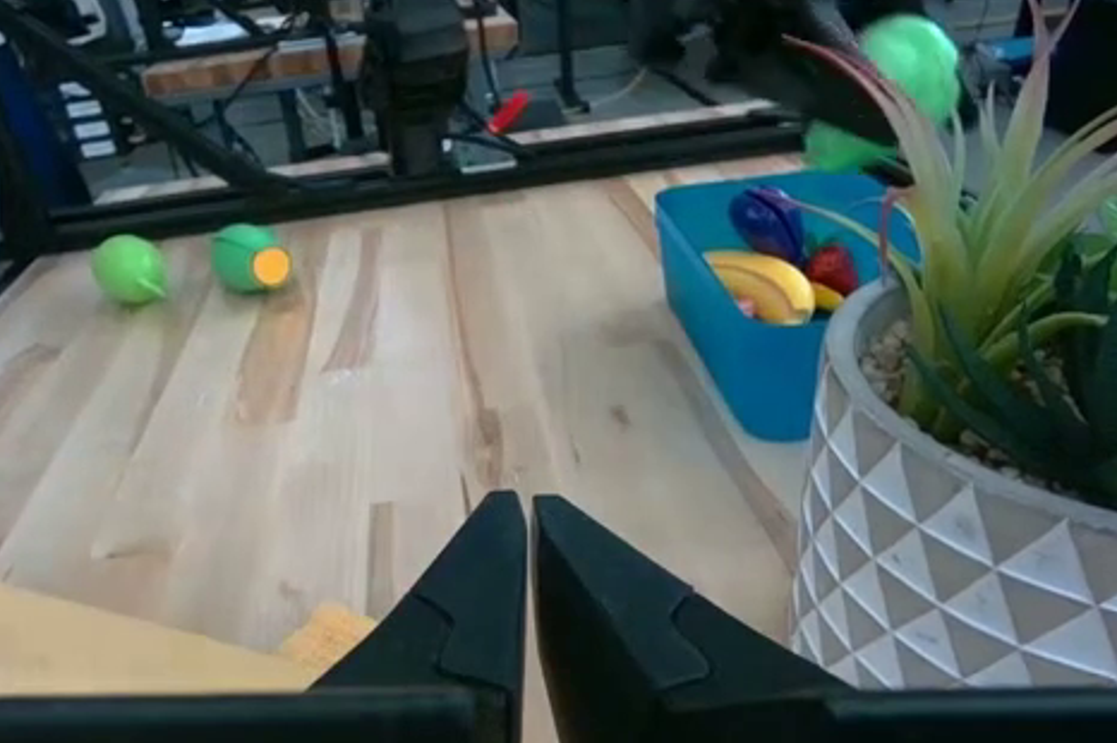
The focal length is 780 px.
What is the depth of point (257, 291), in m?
0.594
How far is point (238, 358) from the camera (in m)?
0.504
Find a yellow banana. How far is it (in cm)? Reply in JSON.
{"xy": [765, 279], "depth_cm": 44.0}
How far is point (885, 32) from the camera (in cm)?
30.7
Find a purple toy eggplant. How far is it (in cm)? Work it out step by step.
Location: (765, 216)
Opposite edges: (734, 226), (801, 226)
Span in pixels = 801 − 734 = 67 px
Real span ≈ 3.8 cm
Depth = focal length × real span / span in pixels = 780 × 3.8 / 67 = 44.2 cm
